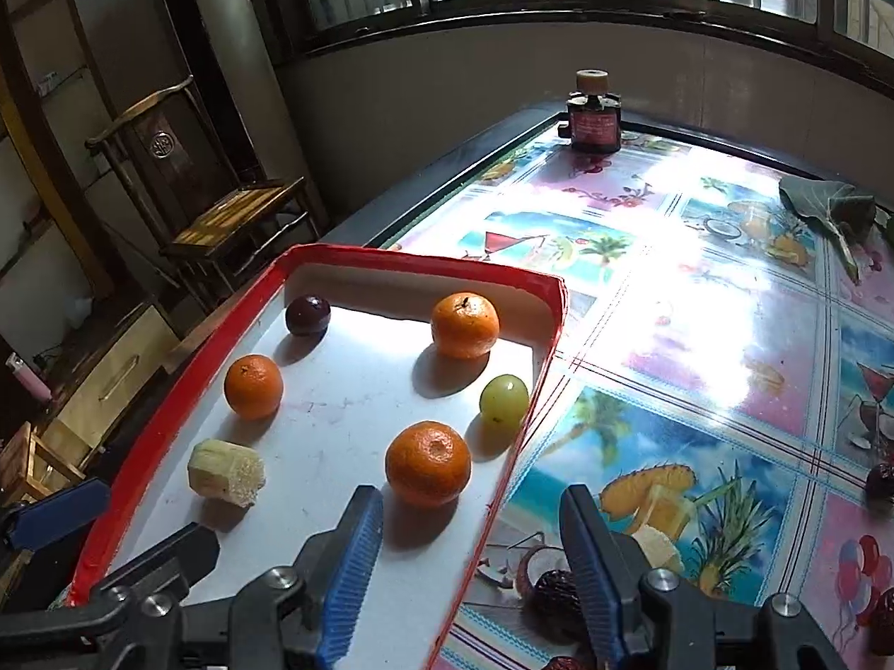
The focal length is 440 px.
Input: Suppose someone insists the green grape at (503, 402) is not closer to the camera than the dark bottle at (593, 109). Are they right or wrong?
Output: wrong
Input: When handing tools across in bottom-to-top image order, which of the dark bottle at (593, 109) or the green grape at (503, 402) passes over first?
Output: the green grape
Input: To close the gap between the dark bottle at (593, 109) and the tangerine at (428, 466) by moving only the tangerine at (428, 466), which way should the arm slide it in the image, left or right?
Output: right
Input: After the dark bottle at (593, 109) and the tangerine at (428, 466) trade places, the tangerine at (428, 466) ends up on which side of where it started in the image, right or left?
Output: right
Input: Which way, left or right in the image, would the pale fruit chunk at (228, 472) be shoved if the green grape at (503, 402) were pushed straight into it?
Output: left
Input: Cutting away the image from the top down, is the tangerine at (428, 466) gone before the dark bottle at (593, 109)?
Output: no
